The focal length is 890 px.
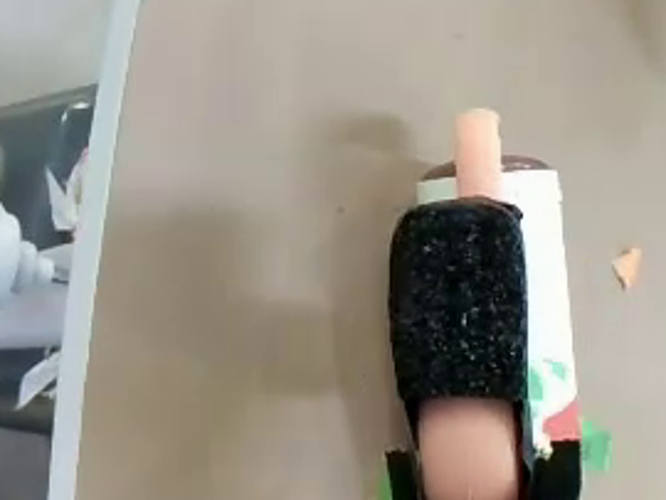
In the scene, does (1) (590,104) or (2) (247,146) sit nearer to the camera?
(2) (247,146)

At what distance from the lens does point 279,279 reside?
0.831 ft

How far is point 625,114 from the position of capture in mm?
405

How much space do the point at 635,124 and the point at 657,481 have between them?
0.171m

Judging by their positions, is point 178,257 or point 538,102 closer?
point 178,257

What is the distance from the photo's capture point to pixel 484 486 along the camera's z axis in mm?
112

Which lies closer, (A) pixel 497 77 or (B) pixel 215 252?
(B) pixel 215 252

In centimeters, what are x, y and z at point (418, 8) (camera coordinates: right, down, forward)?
(3.0, -8.6, 30.9)

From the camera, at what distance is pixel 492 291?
114mm

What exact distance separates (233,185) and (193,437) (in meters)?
0.069

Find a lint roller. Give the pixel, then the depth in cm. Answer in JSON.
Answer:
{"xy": [467, 328], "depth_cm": 11.4}

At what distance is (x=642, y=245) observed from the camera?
402 mm

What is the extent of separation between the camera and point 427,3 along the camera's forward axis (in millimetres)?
313

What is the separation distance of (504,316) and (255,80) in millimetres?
159

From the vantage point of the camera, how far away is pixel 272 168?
25.6cm

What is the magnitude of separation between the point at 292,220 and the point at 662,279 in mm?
232

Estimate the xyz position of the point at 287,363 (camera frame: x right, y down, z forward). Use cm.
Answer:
(-1.3, 3.2, 25.2)

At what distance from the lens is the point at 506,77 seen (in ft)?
1.120
